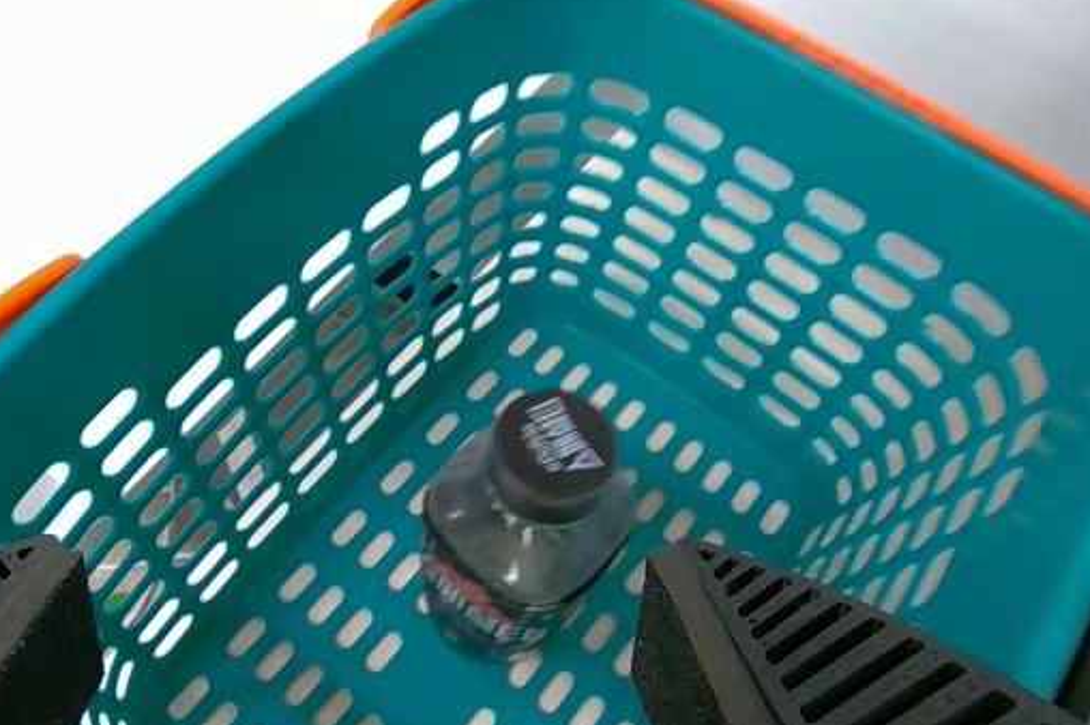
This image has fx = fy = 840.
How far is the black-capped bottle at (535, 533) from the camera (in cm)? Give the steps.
Real span ≈ 6.5 cm
Endpoints: (454, 452), (589, 587)
Apparent span = sqrt((589 - 454)^2 + (587 - 452)^2) = 191 px
Depth = focal length * real span / apparent span = 840 * 6.5 / 191 = 28.6 cm
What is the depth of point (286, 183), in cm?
26.8
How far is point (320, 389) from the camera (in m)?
0.35
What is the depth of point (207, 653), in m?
0.39
